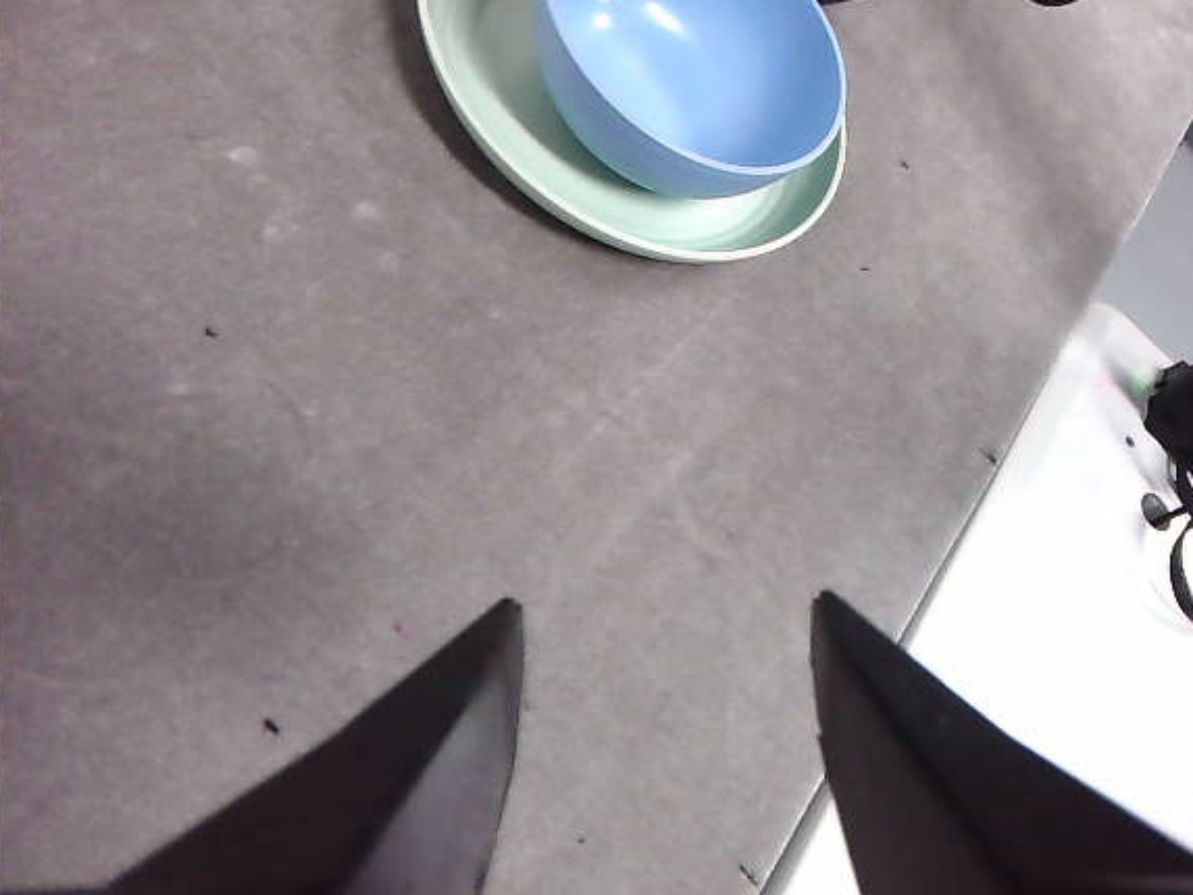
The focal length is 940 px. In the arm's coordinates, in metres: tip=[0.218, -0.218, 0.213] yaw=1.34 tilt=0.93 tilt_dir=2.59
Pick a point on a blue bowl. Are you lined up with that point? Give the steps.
Blue bowl: at (690, 57)
Going straight down, the gripper lands at: (418, 794)
Gap right in the image ≈ 0.081 m
Gap up in the image ≈ 0.322 m
Image right, in the arm's axes = (cos(yaw), sin(yaw)) = (cos(1.34), sin(1.34)) = (0.229, 0.973)
Image up, in the arm's axes = (-sin(yaw), cos(yaw)) = (-0.973, 0.229)
Move = gap right × image right + gap up × image up = 0.081 × (0.229, 0.973) + 0.322 × (-0.973, 0.229) = (-0.295, 0.153) m
Goal = tip + move = (0.218, -0.218) + (-0.295, 0.153) = (-0.077, -0.065) m
Length of the move = √((-0.295)² + 0.153²) = 0.332 m
Lined up (within 0.02 m)? 0.332 ≥ 0.02, so no
